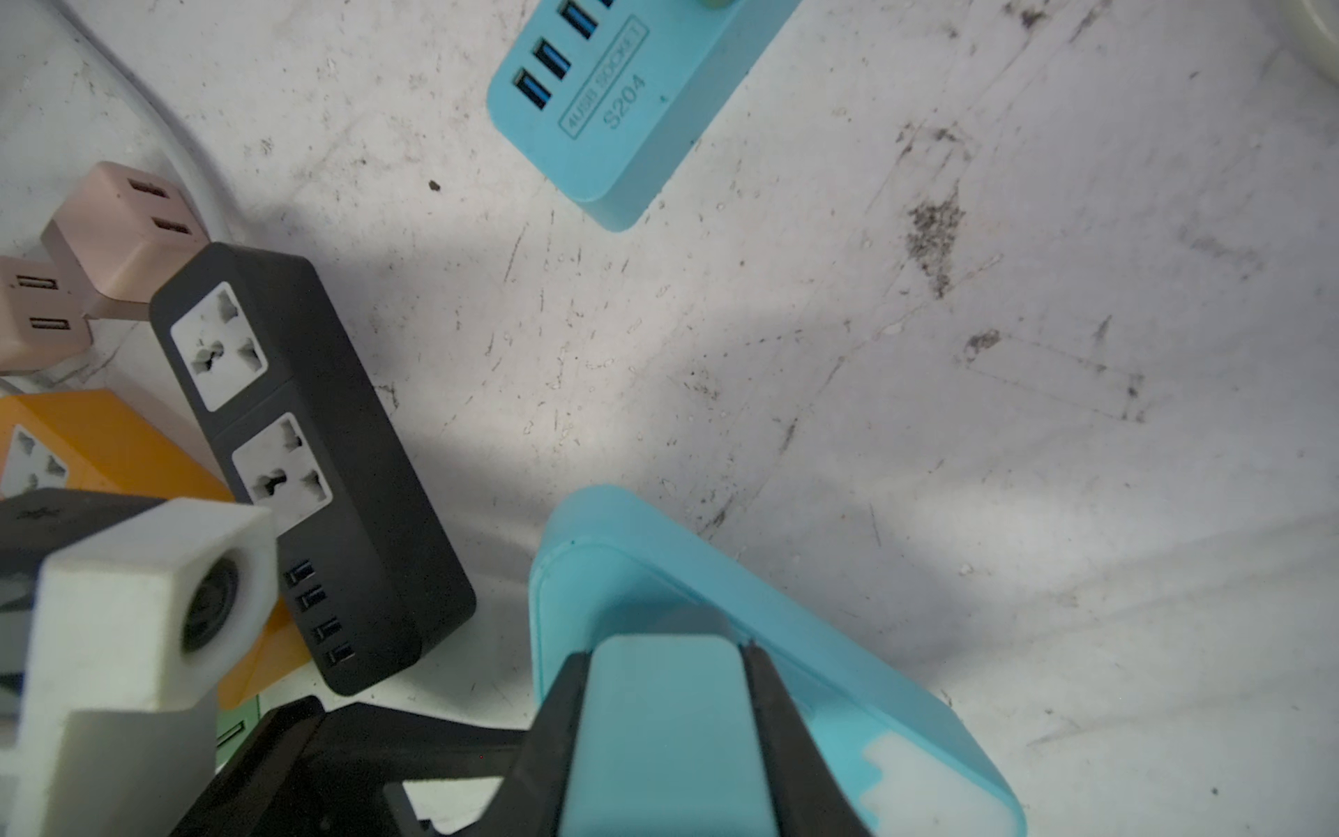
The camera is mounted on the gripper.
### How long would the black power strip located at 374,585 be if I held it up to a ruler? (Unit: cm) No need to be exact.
16 centimeters

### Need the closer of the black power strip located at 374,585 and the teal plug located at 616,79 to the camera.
the teal plug

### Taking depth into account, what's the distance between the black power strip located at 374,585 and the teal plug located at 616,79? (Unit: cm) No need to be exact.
17 centimeters

